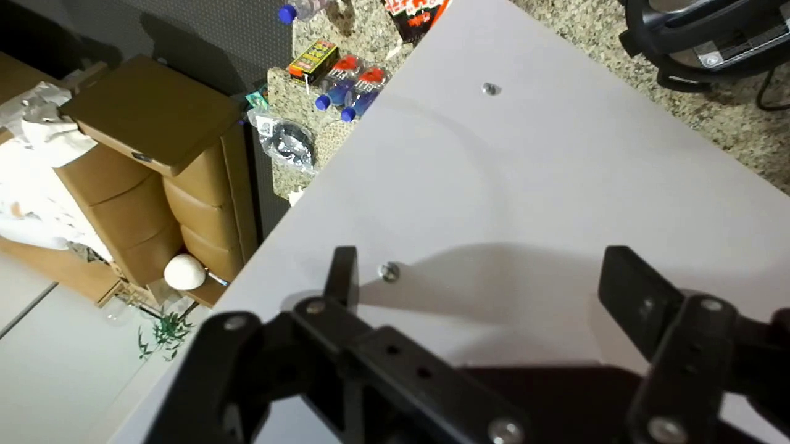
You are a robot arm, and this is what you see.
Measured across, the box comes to 6.7 cm.
